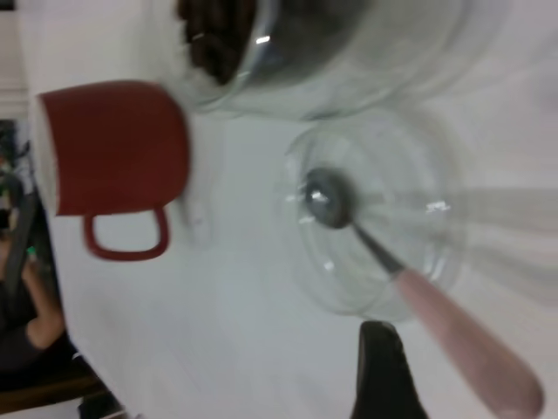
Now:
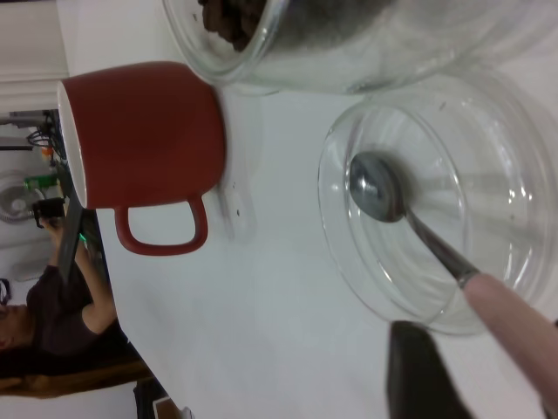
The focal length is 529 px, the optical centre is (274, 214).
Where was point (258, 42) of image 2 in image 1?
[238, 80]
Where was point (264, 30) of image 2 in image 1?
[245, 73]
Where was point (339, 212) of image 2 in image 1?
[293, 220]
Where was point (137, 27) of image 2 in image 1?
[105, 45]
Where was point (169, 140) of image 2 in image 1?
[139, 154]
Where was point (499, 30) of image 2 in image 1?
[423, 76]
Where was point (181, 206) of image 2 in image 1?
[146, 215]
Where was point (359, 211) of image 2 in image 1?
[311, 219]
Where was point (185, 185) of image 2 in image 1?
[152, 195]
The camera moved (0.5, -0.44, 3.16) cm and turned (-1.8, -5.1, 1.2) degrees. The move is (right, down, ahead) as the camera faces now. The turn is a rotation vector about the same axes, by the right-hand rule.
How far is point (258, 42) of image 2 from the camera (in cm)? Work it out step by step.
Same point in image 1: (238, 80)
Lens distortion: small
With the camera's turn undone = (238, 80) rotated by (1.8, 5.1, -1.2) degrees = (282, 63)
Shift in x = 282 - 258 = 24 px
Pixels from centre = 282 - 274 = 8 px
Depth = (focal length × move right - pixels from centre × move ahead) / shift = (529 × 0.5 - 8 × 3.16) / 24 = (264.5 - 25.28) / 24 = 239.22 / 24 = 10.0 cm
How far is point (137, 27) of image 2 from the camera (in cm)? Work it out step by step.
Same point in image 1: (105, 45)
Lens distortion: small
With the camera's turn undone = (105, 45) rotated by (1.8, 5.1, -1.2) degrees = (151, 34)
Shift in x = 151 - 137 = 14 px
Pixels from centre = 151 - 274 = -123 px
Depth = (focal length × move right - pixels from centre × move ahead) / shift = (529 × 0.5 - (-123) × 3.16) / 14 = (264.5 - (-388.68)) / 14 = 653.18 / 14 = 46.7 cm
